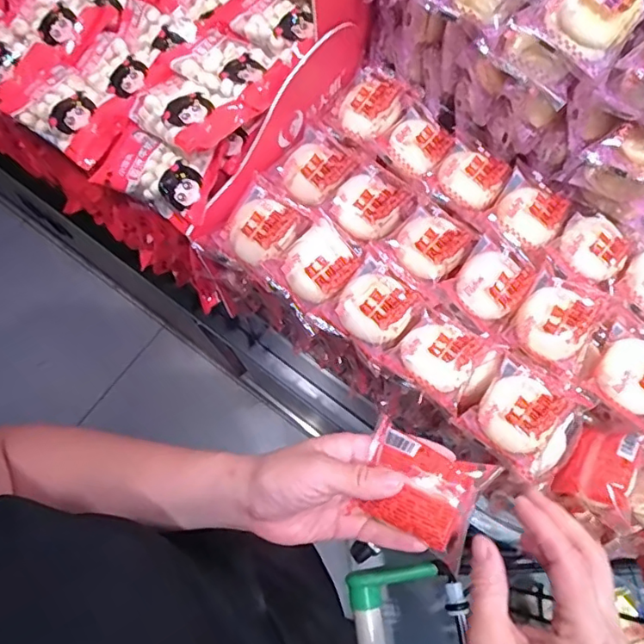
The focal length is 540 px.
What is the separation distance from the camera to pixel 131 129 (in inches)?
18.59

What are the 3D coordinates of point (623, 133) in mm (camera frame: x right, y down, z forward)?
(228, -142, 410)

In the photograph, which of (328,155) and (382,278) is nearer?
(382,278)

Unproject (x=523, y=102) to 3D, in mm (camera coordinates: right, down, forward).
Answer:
(162, -177, 437)

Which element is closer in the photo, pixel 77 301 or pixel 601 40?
pixel 601 40

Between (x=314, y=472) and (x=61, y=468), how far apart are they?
0.648 ft

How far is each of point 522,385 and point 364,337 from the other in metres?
0.129

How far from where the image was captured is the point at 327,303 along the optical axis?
1.484 feet

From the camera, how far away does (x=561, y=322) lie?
426 millimetres

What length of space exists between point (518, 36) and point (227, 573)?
46.2 centimetres

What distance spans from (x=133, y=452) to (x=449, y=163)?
36.9cm

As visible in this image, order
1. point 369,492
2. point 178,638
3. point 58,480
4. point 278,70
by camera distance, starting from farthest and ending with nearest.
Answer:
point 278,70
point 58,480
point 369,492
point 178,638

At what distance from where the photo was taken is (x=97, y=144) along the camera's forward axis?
482 millimetres

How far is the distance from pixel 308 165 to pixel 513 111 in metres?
0.178

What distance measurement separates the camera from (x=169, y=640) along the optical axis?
27.6cm

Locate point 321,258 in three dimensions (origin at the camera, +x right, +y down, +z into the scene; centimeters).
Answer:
(0.0, -5.2, 44.9)

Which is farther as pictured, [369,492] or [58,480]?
[58,480]

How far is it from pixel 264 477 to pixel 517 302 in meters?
0.249

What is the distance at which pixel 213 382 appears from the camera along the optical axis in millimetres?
1594

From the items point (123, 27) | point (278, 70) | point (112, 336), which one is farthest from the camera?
point (112, 336)

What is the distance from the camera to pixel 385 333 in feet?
1.423

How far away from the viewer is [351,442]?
0.396 meters

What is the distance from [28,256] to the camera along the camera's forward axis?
1751 millimetres
